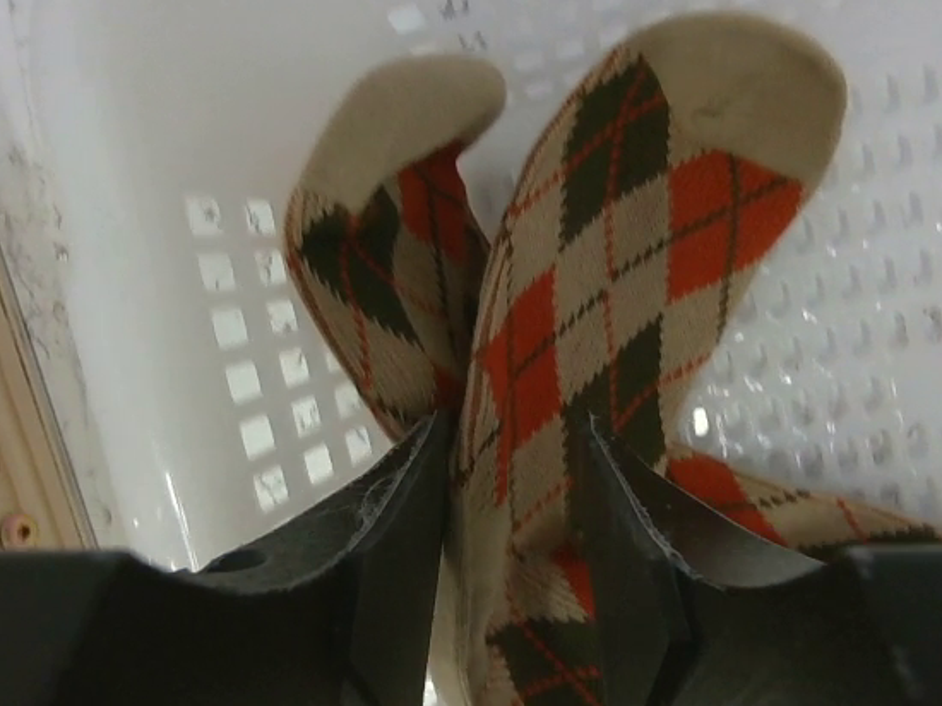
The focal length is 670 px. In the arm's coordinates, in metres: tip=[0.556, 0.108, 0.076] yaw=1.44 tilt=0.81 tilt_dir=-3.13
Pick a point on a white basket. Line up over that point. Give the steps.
White basket: pixel (888, 372)
Going straight down, the gripper lands at: (517, 423)
Gap right in the image ≈ 0.102 m
Gap up in the image ≈ 0.008 m
Image right, in the arm's axes = (cos(yaw), sin(yaw)) = (cos(1.44), sin(1.44)) = (0.130, 0.991)
Image up, in the arm's axes = (-sin(yaw), cos(yaw)) = (-0.991, 0.130)
Move = gap right × image right + gap up × image up = 0.102 × (0.130, 0.991) + 0.008 × (-0.991, 0.130) = (0.005, 0.102) m
New position = tip + move = (0.556, 0.108) + (0.005, 0.102) = (0.561, 0.210) m
Distance to move = √(0.005² + 0.102²) = 0.102 m
Lined up before moving (within 0.02 m)? 0.102 ≥ 0.02, so no
